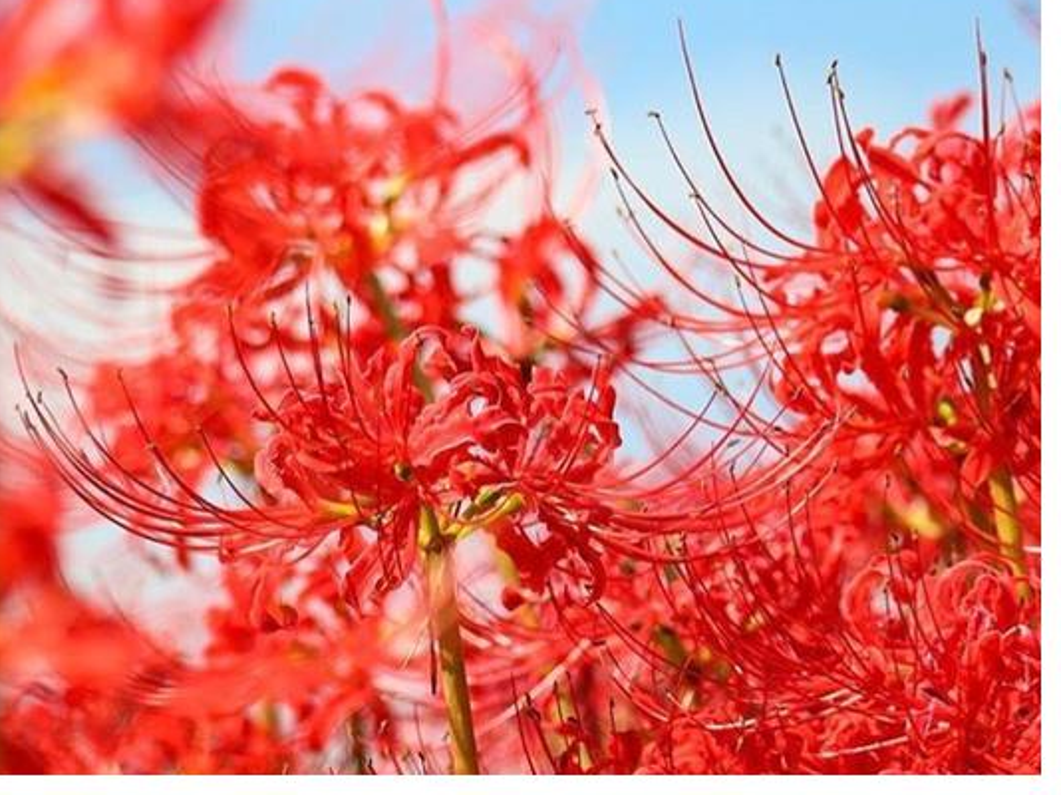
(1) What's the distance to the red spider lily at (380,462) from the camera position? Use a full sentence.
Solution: Seen from the camera, the red spider lily at (380,462) lies at a depth of 30.7 in.
